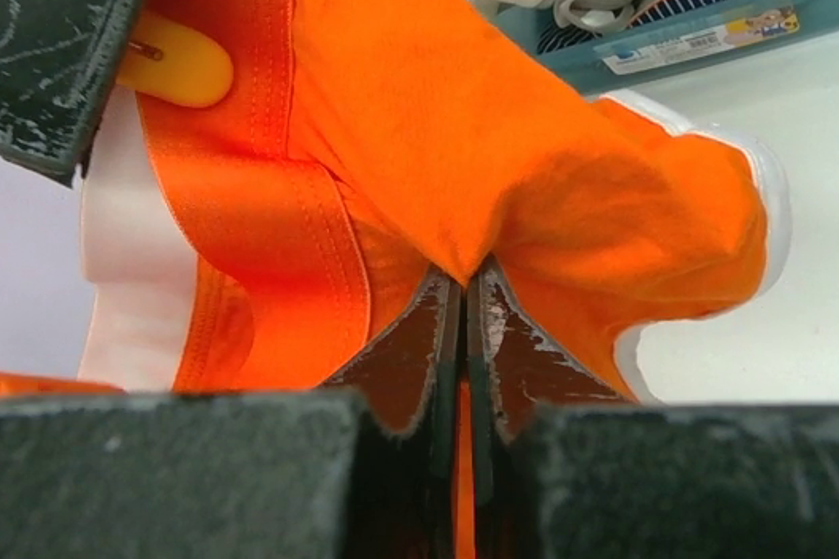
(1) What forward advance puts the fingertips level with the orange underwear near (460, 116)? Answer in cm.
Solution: 1.5
